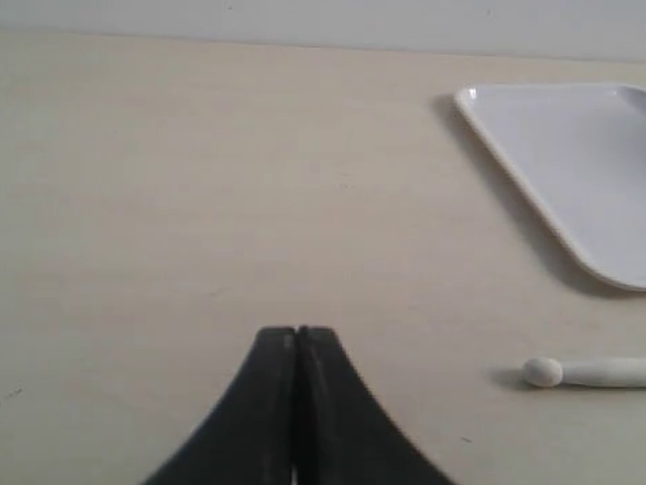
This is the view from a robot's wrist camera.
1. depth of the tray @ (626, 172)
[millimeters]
518 millimetres
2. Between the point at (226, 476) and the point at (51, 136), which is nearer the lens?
the point at (226, 476)
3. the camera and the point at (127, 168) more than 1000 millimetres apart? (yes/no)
no
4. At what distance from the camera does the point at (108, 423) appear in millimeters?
304 millimetres
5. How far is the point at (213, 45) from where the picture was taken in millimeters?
636 millimetres
